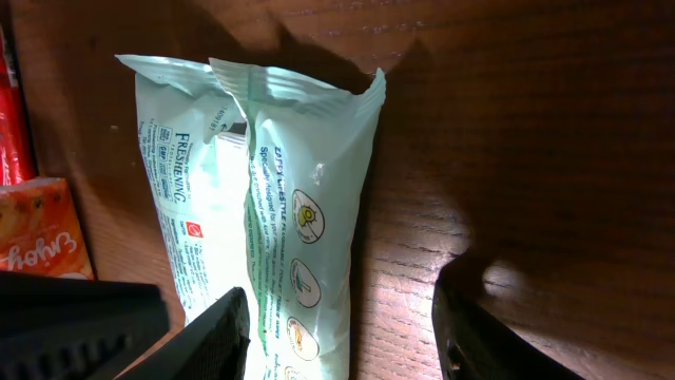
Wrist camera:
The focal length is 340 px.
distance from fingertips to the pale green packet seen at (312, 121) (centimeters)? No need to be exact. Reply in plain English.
From the fingertips, the distance to the pale green packet seen at (312, 121) comes to 5 centimetres.
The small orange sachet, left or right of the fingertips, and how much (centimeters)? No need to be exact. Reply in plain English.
In the left-right direction, the small orange sachet is displaced from the claw by 15 centimetres to the left.
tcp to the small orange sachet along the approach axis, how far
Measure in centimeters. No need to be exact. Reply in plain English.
For the fingertips to be even with the small orange sachet, the arm must advance 7 centimetres.
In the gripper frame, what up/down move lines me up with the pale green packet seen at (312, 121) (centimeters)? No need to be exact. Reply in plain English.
The up/down offset of the pale green packet seen at (312, 121) from the tool axis, in the gripper frame, is 5 centimetres up.
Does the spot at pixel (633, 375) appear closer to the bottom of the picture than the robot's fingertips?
Yes.
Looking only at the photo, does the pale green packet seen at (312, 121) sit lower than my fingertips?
No.
